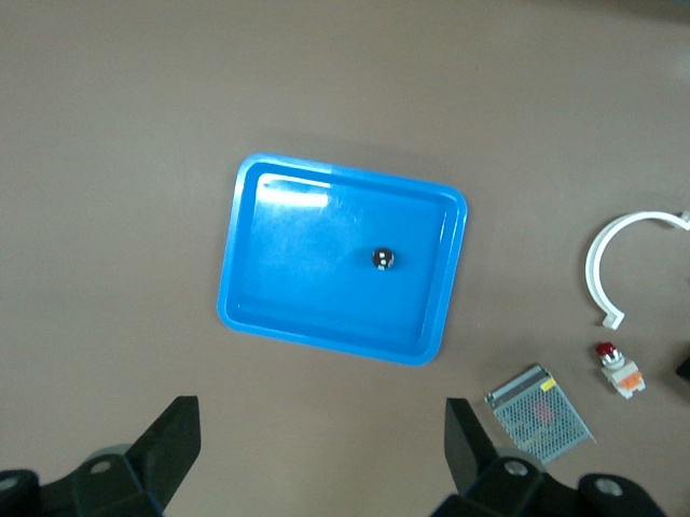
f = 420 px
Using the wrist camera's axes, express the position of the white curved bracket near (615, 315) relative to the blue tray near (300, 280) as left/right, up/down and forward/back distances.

Right 46 cm; down 5 cm; back 4 cm

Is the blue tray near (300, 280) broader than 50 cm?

No

